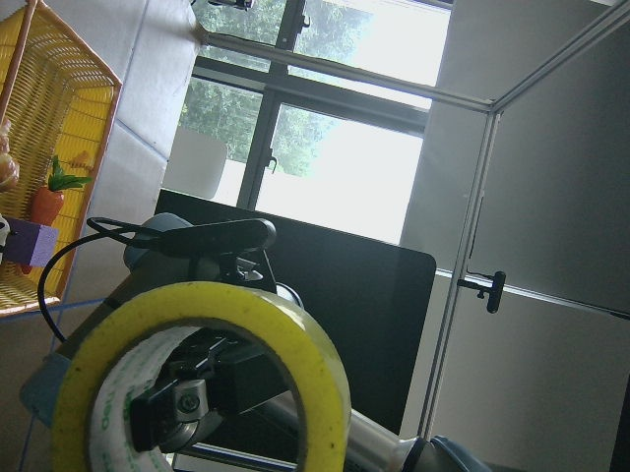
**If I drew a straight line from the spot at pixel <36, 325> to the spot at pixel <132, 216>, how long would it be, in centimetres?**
about 41.6 centimetres

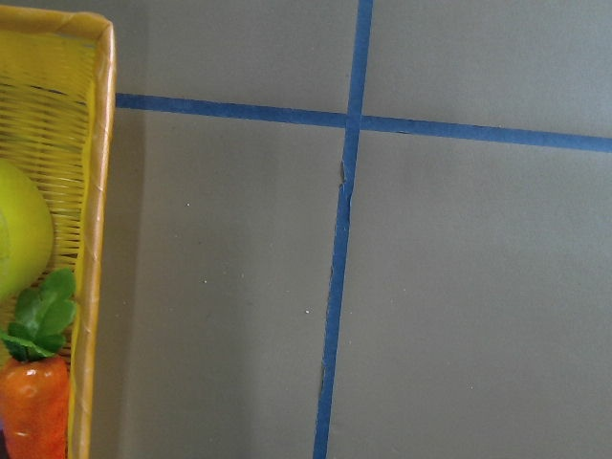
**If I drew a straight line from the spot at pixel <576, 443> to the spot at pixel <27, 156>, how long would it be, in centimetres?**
about 45.6 centimetres

